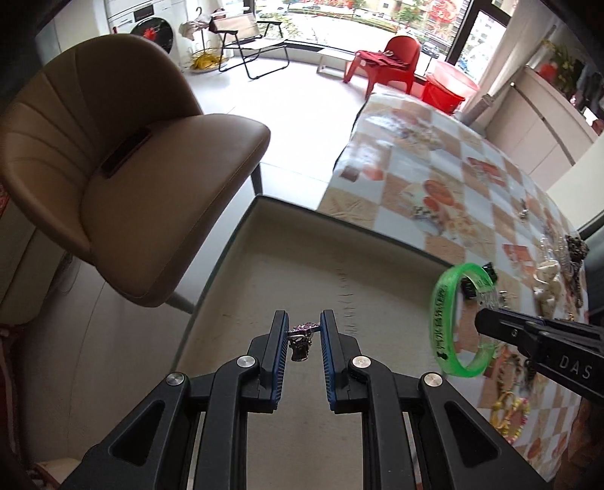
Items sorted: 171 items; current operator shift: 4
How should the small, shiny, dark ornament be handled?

It should be held lightly so that its delicate parts are not bent or scratched.

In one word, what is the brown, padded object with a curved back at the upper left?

Chair

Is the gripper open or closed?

Partly open

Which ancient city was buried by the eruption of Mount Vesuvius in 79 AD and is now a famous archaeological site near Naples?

Pompeii

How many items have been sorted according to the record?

171 items

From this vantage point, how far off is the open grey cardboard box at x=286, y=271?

Approximately 8.3 inches

